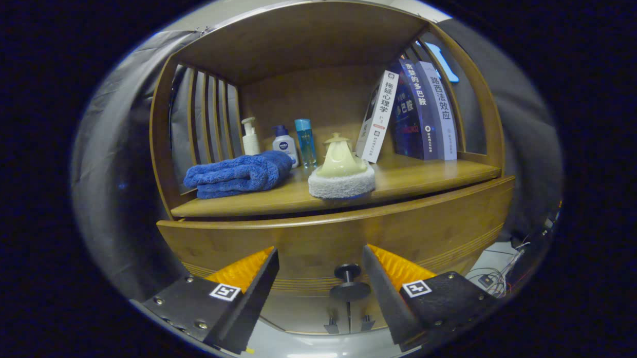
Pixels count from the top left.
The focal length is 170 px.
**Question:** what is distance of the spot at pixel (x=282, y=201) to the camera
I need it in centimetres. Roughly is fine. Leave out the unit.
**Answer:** 18

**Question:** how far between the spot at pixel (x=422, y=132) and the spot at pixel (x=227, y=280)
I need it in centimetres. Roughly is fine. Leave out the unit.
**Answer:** 38

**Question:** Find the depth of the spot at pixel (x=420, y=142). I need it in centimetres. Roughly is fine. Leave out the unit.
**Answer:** 29

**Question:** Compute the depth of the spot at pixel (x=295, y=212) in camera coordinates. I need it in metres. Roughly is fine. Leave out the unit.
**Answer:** 0.17

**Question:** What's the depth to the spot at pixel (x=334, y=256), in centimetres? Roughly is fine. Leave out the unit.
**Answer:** 14

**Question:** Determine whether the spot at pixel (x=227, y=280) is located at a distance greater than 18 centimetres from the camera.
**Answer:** Nope

